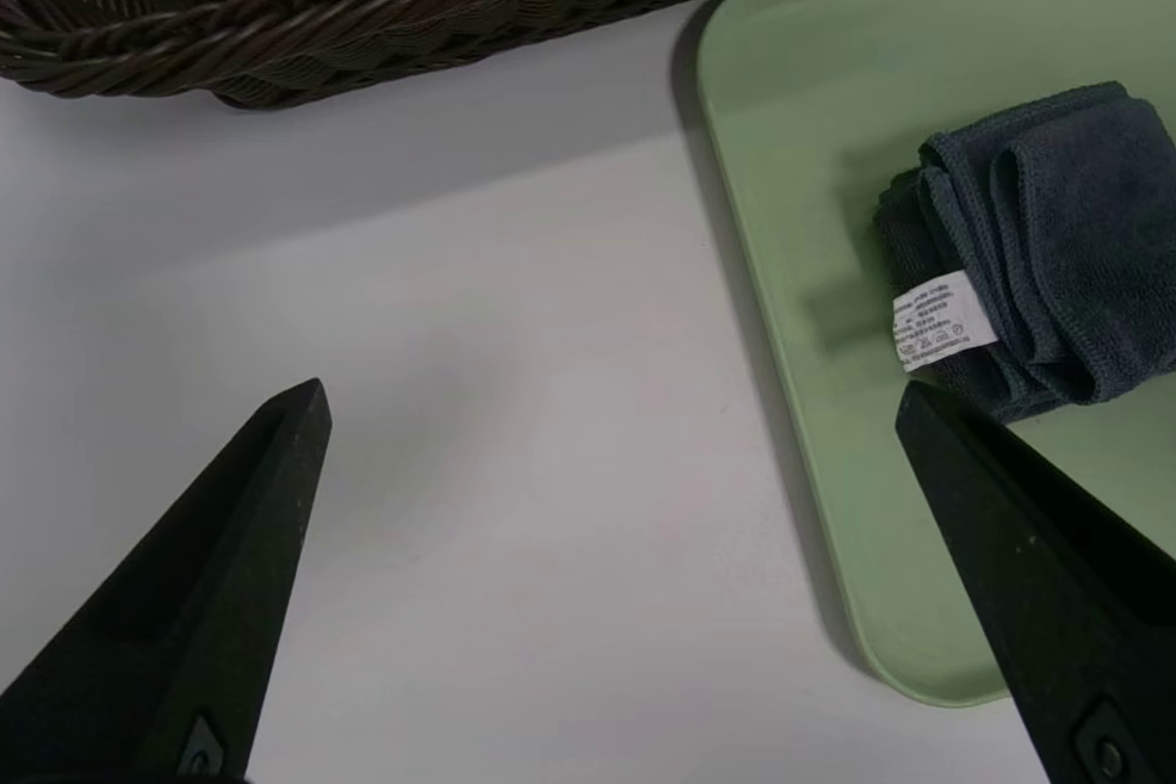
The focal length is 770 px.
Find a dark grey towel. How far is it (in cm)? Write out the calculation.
Pixel: (1048, 201)
Edge pixels: (1000, 113), (1107, 399)
Size in pixels = √((1107 − 1000)² + (399 − 113)²) = 305 px
Actual size ≈ 9.7 cm
Distance = focal length × actual size / size in pixels = 770 × 9.7 / 305 = 24.5 cm
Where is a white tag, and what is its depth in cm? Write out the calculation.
Pixel: (942, 326)
Edge pixels: (894, 335), (979, 304)
Size in pixels = √((979 − 894)² + (335 − 304)²) = 90 px
Actual size ≈ 3.0 cm
Distance = focal length × actual size / size in pixels = 770 × 3.0 / 90 = 25.7 cm
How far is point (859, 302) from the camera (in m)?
0.280
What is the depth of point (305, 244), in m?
0.291
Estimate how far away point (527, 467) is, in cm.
28.3
